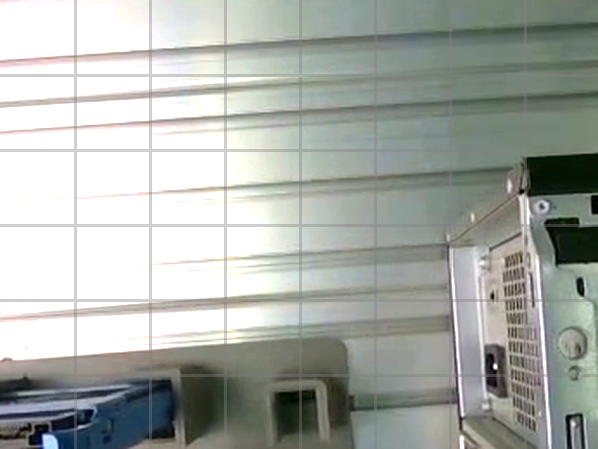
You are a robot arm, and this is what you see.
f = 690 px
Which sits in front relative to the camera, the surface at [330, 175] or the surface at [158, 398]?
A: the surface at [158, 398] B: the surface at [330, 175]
A
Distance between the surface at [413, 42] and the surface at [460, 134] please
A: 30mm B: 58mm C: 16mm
B
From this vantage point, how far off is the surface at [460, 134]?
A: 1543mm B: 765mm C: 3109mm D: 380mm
D
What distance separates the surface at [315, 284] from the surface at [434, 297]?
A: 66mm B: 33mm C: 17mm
A
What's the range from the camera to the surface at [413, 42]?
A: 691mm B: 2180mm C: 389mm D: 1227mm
C
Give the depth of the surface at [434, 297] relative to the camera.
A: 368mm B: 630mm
A
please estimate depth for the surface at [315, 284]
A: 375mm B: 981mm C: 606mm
A
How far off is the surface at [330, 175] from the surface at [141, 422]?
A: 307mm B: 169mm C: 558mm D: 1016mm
B
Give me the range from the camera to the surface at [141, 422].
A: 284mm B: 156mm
A
